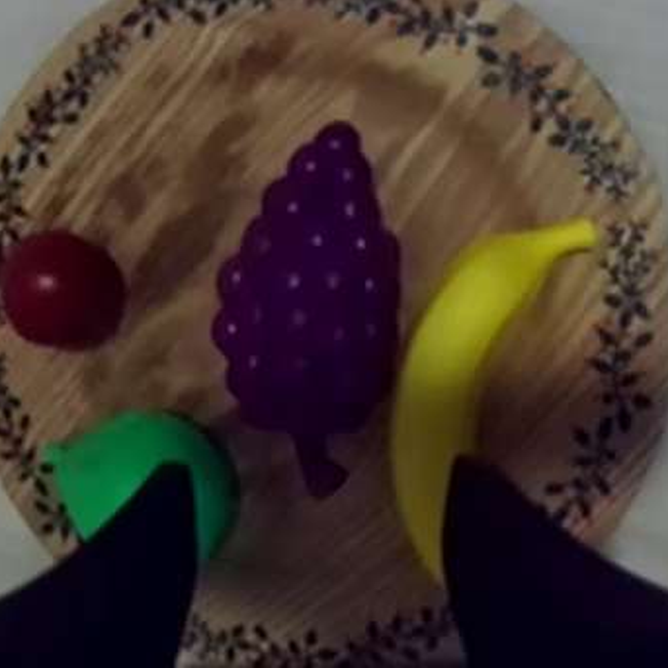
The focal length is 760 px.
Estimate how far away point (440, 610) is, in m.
0.30
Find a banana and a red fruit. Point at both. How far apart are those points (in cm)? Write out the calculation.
Banana: pixel (487, 293), depth ≈ 26.8 cm
Red fruit: pixel (59, 274), depth ≈ 29.8 cm
Gap in the image plane ≈ 16.6 cm
Depth gap = 29.8 - 26.8 = 3.0 cm
Distance = sqrt(gap in the image plane^2 + depth gap^2) = sqrt(16.6^2 + 3.0^2) = 16.9 cm
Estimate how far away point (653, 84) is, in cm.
27.7
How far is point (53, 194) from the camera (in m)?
0.34
